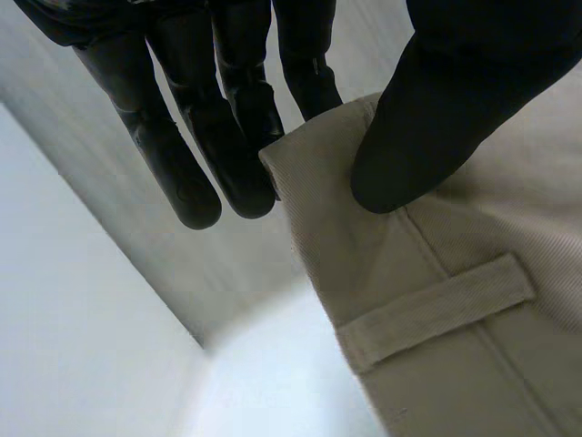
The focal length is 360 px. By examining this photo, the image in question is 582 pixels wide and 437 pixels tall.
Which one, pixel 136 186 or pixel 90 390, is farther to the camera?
pixel 136 186

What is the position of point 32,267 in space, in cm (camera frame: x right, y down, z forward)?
(-33.5, 5.9, 45.7)

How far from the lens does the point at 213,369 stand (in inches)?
23.19

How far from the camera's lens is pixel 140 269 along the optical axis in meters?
0.659

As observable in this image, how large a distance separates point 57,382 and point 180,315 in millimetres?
293

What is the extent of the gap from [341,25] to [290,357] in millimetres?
522

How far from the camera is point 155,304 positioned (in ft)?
2.107

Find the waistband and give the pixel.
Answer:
(309,182)

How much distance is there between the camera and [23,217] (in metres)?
0.488

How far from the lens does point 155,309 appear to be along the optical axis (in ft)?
2.075

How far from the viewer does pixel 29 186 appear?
52.8 centimetres

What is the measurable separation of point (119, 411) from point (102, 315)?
5.39 inches

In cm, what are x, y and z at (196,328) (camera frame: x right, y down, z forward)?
(-18.4, 20.6, 68.9)

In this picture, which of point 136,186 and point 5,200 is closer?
point 5,200

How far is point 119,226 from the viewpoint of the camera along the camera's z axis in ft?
2.084

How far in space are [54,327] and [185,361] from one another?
233 millimetres

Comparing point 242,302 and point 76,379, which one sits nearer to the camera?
point 76,379

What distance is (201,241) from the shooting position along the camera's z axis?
65.4 cm
